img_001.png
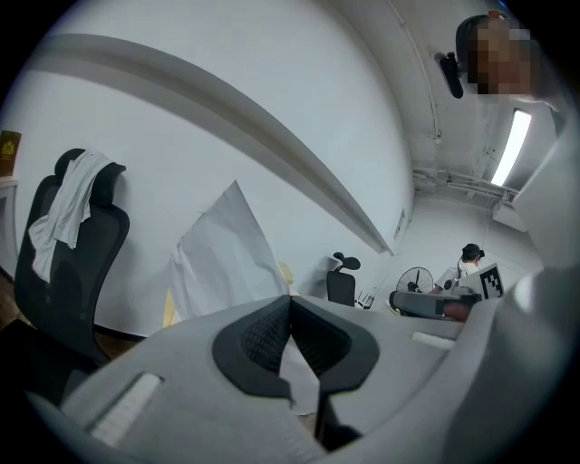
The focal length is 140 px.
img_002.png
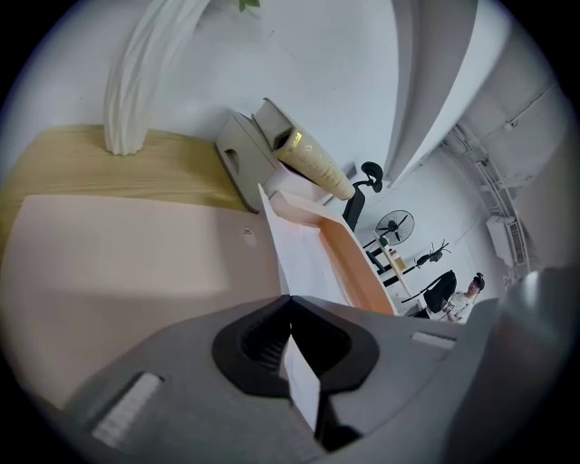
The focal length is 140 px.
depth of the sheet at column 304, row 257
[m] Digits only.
0.22
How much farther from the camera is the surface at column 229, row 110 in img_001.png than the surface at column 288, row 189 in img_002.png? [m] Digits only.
0.28
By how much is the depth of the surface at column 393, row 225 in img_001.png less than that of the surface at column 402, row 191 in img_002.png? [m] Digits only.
0.55
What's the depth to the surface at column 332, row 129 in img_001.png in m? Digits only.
0.67
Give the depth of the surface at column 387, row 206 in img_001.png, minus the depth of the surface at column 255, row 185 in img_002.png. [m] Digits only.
1.35
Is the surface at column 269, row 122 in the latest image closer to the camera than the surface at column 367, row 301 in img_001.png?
yes
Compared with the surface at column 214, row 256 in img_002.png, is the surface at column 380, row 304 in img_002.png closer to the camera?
no
